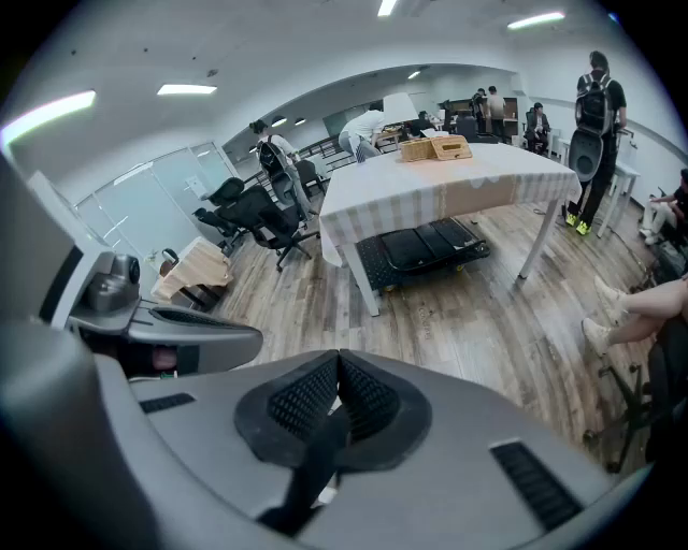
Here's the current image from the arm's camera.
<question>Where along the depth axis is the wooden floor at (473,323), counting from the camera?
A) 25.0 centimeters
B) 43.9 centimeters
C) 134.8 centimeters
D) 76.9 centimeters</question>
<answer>D)</answer>
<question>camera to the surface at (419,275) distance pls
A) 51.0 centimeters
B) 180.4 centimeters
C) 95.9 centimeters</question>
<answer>C)</answer>
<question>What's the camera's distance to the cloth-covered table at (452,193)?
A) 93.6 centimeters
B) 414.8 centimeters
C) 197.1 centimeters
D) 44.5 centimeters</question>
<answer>D)</answer>
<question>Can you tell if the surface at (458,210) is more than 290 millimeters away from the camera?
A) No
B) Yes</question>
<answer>B)</answer>
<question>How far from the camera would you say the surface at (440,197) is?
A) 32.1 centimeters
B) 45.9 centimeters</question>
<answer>B)</answer>
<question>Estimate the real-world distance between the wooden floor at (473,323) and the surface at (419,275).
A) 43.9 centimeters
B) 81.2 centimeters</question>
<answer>A)</answer>
